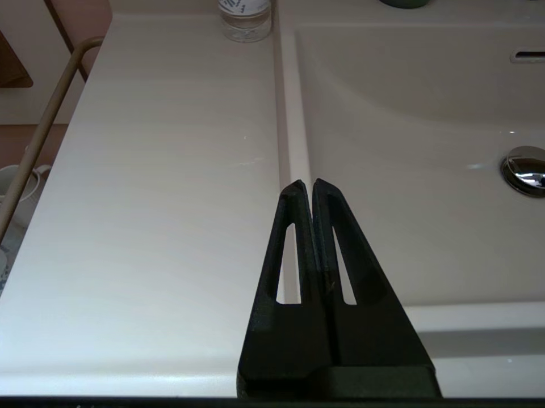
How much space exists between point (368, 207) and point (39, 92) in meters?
0.539

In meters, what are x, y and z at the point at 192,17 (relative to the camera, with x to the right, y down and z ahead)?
(-0.108, -0.253, 0.496)

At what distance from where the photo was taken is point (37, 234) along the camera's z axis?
28.4 centimetres

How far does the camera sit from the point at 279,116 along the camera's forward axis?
1.181 feet

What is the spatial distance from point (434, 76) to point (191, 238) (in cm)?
35.4

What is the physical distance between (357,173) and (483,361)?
0.715ft

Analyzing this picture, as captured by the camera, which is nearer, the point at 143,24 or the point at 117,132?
the point at 117,132

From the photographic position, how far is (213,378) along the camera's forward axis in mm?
228

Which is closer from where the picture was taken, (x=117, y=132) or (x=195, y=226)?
(x=195, y=226)

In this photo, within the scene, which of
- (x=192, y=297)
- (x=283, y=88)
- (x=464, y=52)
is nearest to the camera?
(x=192, y=297)

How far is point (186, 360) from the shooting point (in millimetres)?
235

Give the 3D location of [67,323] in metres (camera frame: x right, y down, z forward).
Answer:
(-0.139, 0.081, 0.246)

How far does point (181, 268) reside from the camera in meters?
0.276

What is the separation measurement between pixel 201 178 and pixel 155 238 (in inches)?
2.82

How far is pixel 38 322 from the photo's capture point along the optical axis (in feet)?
0.806

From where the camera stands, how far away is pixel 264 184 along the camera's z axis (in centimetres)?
33.4

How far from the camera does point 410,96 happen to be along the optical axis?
1.506 feet
